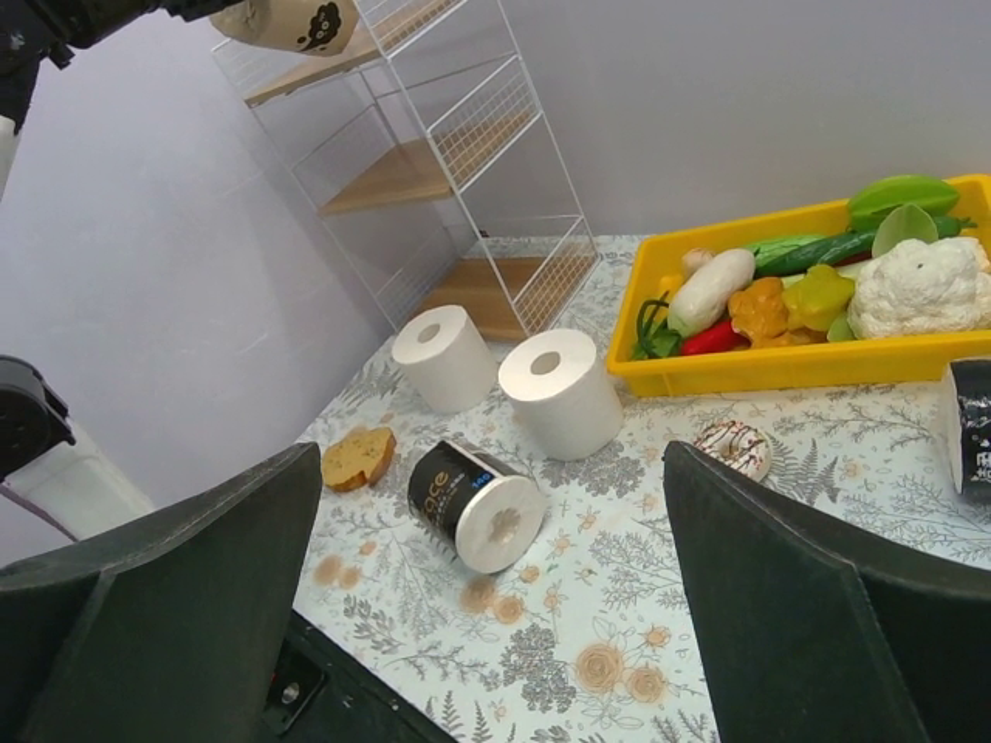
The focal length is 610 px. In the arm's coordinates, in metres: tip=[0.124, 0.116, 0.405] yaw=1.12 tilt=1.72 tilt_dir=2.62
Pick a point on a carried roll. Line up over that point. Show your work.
Carried roll: pixel (480, 506)
Spot straight below the gripper: below the image
Error right in the image ≈ -0.159 m
Error up in the image ≈ 0.248 m
Image right, in the arm's axes = (cos(yaw), sin(yaw)) = (cos(1.12), sin(1.12)) = (0.436, 0.900)
Image up, in the arm's axes = (-sin(yaw), cos(yaw)) = (-0.900, 0.436)
Move = error right * image right + error up * image up = -0.159 * (0.436, 0.900) + 0.248 * (-0.900, 0.436) = (-0.293, -0.035) m
Target = tip + move = (0.124, 0.116) + (-0.293, -0.035) = (-0.169, 0.081) m
Distance to move = sqrt((-0.293)^2 + (-0.035)^2) = 0.295 m
Lined up already (within 0.02 m)? 0.295 >= 0.02, so no
